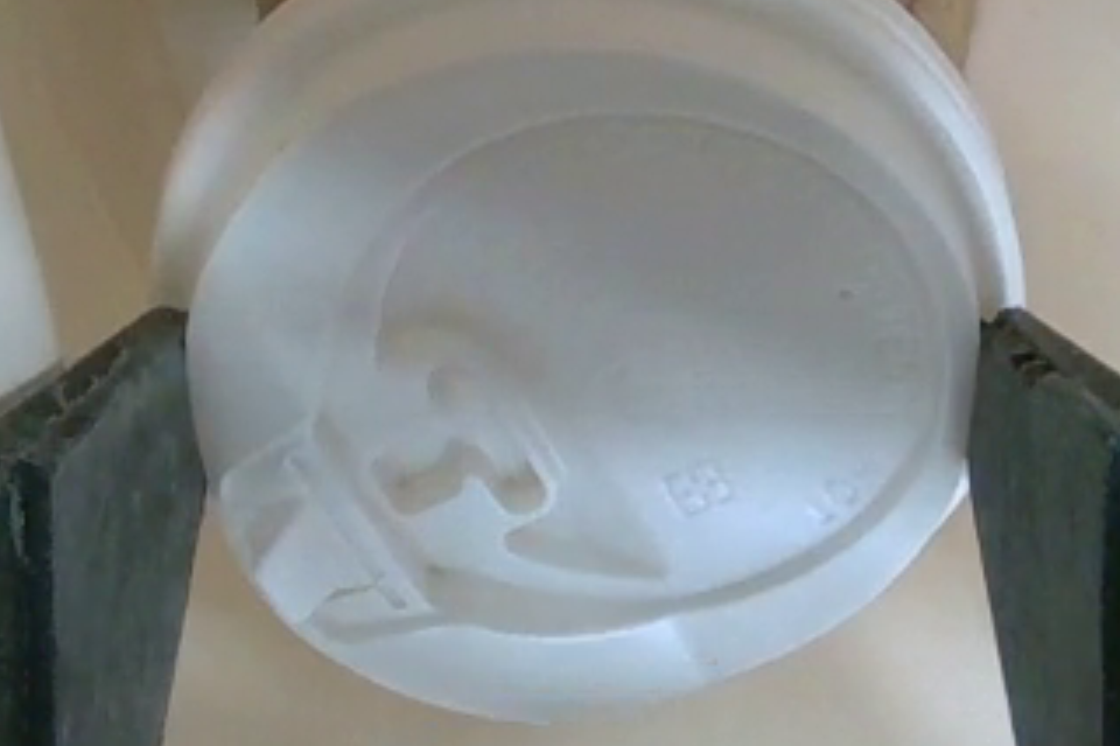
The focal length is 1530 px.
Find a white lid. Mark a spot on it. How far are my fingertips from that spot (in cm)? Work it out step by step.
Where the fingertips would meet: at (588, 341), depth: about 15.0 cm
White lid: at (593, 246), depth: about 14.1 cm
Forward = object depth - fingertip depth = 14.1 - 15.0 = -0.9 cm
Right of the fingertips: about 0.0 cm
Down from the fingertips: about -1.0 cm
Total distance = sqrt(forward^2 + right^2 + down^2) = sqrt((-0.9)^2 + 0.0^2 + (-1.0)^2) = 1.3 cm
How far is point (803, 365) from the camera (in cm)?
14.5
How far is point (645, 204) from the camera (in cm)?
13.9
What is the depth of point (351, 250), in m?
0.14
